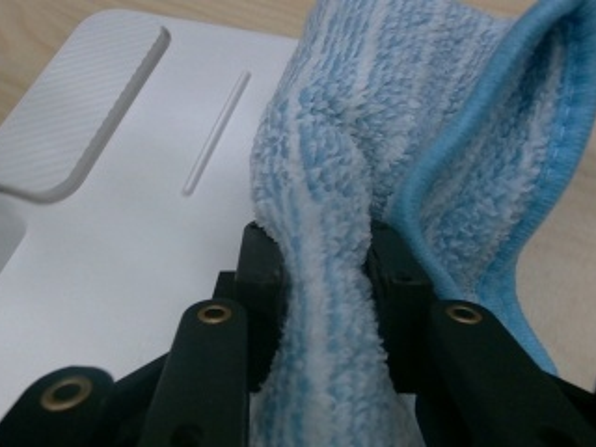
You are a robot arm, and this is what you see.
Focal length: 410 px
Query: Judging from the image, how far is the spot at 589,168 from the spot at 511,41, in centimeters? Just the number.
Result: 8
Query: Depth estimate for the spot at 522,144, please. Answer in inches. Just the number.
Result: 4
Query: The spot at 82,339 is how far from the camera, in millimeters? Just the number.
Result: 119
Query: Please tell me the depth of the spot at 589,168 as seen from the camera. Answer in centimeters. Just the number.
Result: 14
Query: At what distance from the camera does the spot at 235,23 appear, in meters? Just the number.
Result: 0.19
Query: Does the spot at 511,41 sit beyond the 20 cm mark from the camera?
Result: no
